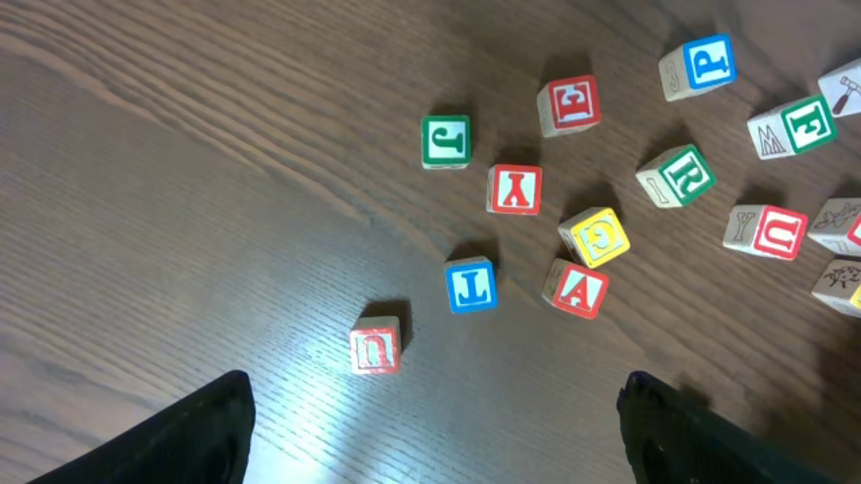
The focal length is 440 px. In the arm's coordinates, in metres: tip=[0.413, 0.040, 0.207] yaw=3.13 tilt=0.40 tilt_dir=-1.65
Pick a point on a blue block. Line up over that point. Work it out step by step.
Blue block: pixel (706, 53)
Spot straight below the gripper: (422, 274)
Gap right in the picture ≈ 0.174 m
Gap up in the picture ≈ 0.145 m
Picture right, in the arm's axes = (cos(yaw), sin(yaw)) = (cos(3.13), sin(3.13)) = (-1.000, 0.012)
Picture up, in the arm's axes = (-sin(yaw), cos(yaw)) = (-0.012, -1.000)
Move = gap right · picture right + gap up · picture up = 0.174 · (-1.000, 0.012) + 0.145 · (-0.012, -1.000) = (-0.176, -0.143) m
New position = tip + move = (0.413, 0.040) + (-0.176, -0.143) = (0.237, -0.103) m
Length of the move = √((-0.176)² + (-0.143)²) = 0.227 m
Already lined up (within 0.02 m)? 0.227 ≥ 0.02, so no
